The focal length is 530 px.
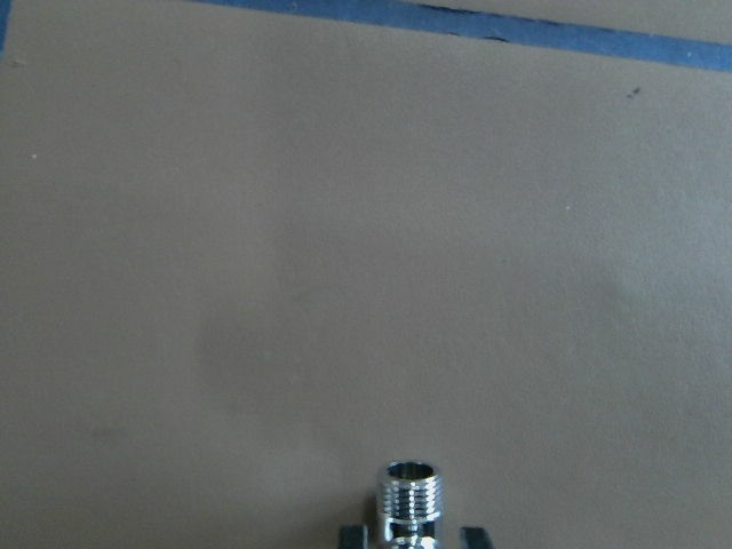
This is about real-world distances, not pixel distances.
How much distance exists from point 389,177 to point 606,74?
0.289ft

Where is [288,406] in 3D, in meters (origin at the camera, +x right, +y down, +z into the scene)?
(-0.029, 0.049, 0.194)

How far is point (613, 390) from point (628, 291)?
36 millimetres

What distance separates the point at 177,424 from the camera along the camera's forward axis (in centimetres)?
19.5

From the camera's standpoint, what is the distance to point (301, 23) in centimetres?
19.7

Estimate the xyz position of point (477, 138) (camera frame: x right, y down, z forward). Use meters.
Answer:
(0.040, -0.049, 0.194)

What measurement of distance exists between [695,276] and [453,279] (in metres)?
0.087

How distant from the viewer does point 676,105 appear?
7.59 inches

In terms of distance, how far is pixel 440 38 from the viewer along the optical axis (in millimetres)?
196

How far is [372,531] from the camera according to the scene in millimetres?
191

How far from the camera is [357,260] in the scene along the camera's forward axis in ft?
0.638

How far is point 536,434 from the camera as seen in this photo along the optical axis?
0.191 meters

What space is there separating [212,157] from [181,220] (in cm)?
2.6

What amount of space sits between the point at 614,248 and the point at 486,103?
0.071 metres

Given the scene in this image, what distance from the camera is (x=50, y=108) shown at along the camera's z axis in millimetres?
199

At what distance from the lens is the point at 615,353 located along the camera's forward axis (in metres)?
0.191

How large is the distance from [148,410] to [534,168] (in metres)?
0.168

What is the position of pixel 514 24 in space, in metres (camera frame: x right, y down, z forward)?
(0.054, -0.092, 0.195)
